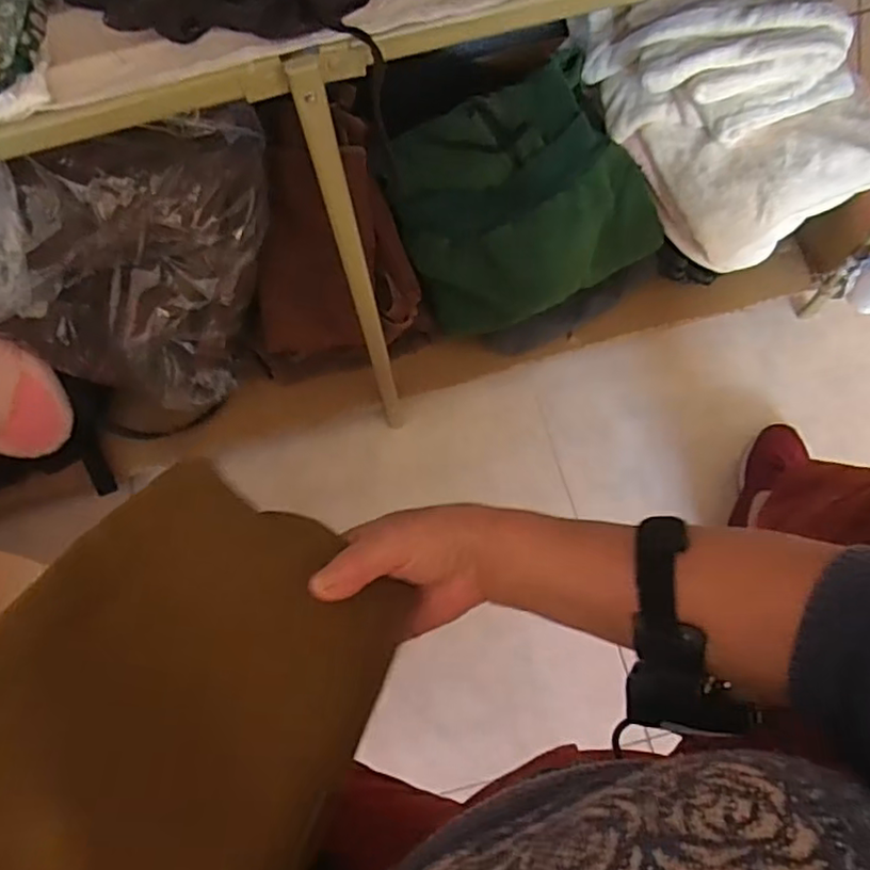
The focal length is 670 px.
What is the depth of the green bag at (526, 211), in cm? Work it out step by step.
Edges: (412, 265), (629, 155)
Actual span ≈ 31.6 cm
Span in pixels = √((629 - 412)² + (265 - 155)²) = 243 px
Distance = focal length · actual span / span in pixels = 670 · 31.6 / 243 = 87.1 cm
